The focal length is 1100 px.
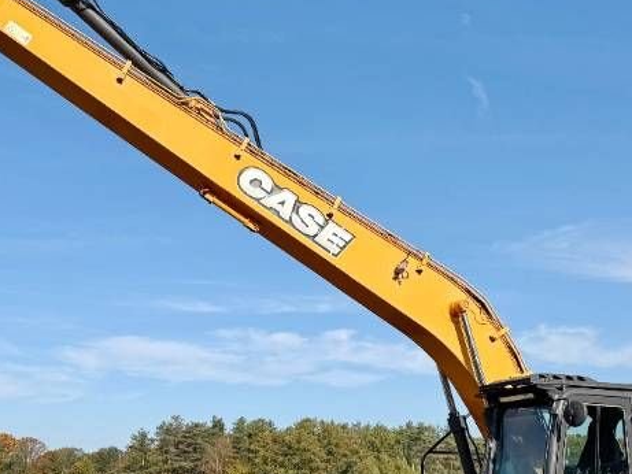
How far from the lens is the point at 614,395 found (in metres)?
10.7

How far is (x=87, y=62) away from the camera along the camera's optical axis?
10.6 metres

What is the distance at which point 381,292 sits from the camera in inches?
452

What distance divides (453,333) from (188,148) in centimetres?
334

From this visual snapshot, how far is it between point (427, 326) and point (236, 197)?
7.84ft

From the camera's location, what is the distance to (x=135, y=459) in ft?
244

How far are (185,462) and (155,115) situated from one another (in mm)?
64231

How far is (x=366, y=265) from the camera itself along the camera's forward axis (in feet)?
37.5

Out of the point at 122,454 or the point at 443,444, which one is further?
the point at 122,454

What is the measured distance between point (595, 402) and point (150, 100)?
5.12 m

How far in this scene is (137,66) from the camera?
36.1 ft

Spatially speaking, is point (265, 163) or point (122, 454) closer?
point (265, 163)

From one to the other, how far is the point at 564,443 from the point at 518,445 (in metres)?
0.51

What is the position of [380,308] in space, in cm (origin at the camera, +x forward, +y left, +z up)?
(1165, -66, -75)

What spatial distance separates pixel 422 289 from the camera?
458 inches

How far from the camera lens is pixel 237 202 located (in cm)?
1115

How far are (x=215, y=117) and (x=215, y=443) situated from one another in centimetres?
6364

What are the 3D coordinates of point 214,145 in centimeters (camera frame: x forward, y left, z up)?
(1110, 102, 91)

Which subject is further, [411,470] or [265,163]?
[411,470]

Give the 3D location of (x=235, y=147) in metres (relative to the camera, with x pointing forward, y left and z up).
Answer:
(11.18, 0.82, 0.90)

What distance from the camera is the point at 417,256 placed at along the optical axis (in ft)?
38.4
